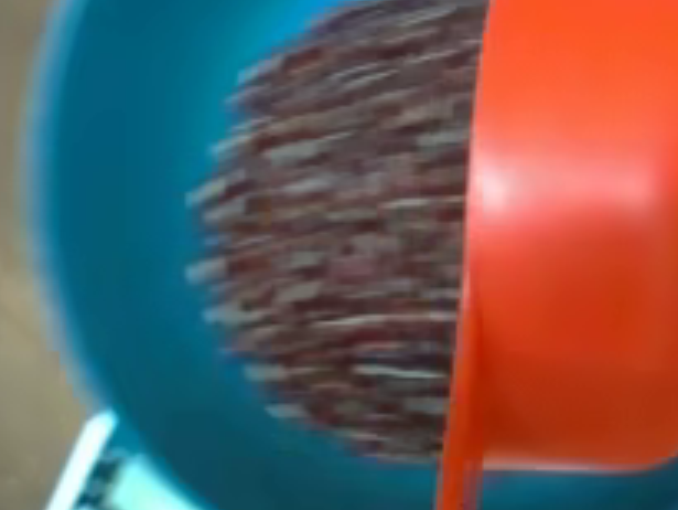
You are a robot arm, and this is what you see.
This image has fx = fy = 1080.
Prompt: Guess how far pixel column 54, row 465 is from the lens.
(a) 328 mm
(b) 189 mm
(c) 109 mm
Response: a

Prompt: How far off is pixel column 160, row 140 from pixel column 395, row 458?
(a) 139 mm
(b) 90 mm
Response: b

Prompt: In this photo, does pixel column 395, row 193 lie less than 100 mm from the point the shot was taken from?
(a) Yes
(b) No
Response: b

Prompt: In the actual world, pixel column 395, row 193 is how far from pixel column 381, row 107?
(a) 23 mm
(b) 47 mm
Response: a

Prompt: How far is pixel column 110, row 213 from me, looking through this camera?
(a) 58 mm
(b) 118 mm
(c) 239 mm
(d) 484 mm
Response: c

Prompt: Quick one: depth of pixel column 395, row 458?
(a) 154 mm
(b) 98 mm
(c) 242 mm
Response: c

